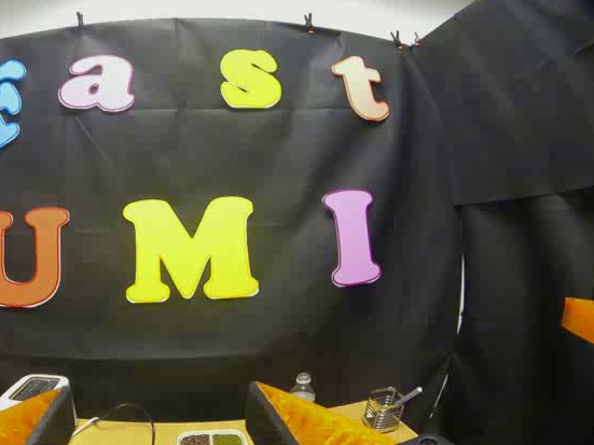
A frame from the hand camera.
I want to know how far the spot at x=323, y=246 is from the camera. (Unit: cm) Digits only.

94

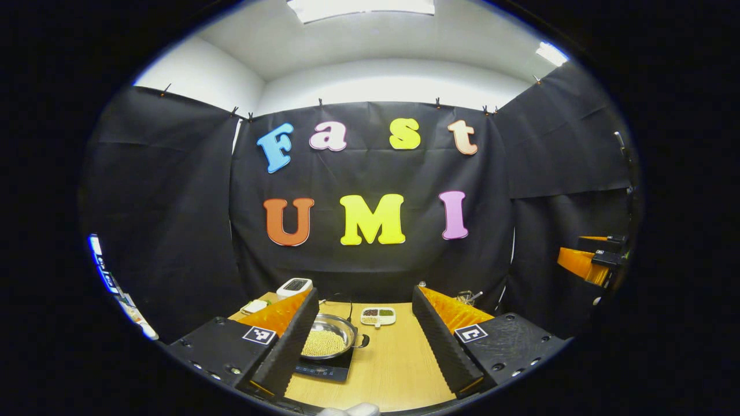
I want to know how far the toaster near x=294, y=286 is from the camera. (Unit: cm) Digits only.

74

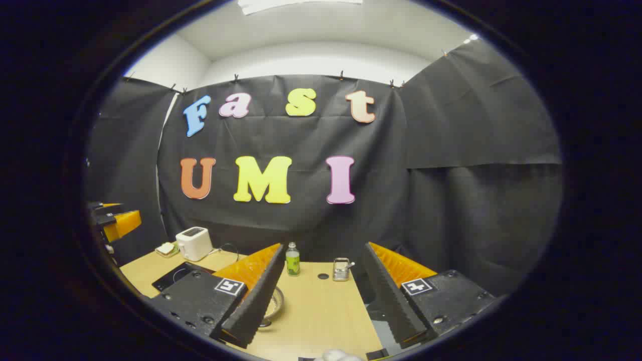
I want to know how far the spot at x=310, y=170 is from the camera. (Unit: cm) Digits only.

92

